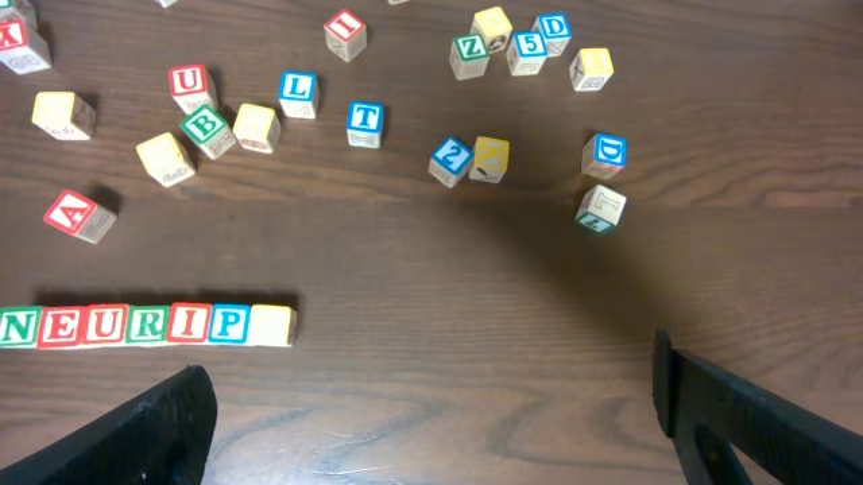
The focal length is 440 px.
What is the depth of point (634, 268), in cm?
41.6
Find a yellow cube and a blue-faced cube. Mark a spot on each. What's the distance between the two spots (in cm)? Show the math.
Yellow cube: pixel (256, 125), depth ≈ 38.4 cm
Blue-faced cube: pixel (367, 112), depth ≈ 39.7 cm
Gap across the image ≈ 9.7 cm
Depth gap = 39.7 − 38.4 = 1.3 cm
Straight-line distance = √(gap across the image² + depth gap²) = √(9.7² + 1.3²) = 9.8 cm
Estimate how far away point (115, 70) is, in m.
0.418
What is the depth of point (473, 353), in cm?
38.0
